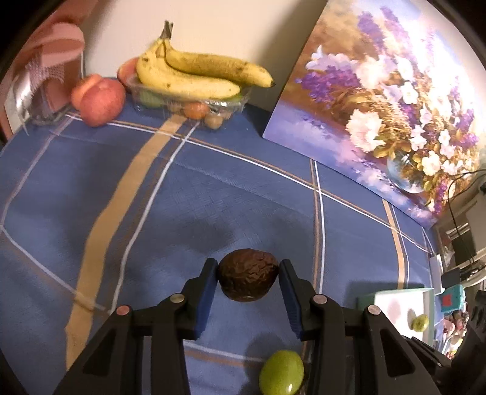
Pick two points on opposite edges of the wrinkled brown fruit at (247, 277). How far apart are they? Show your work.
True size ≈ 3.4 cm
Endpoints: (247, 248), (247, 302)
Size in the image = 302 - 248 = 54 px
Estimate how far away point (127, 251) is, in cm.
14.4
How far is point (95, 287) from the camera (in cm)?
11.8
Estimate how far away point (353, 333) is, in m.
0.06
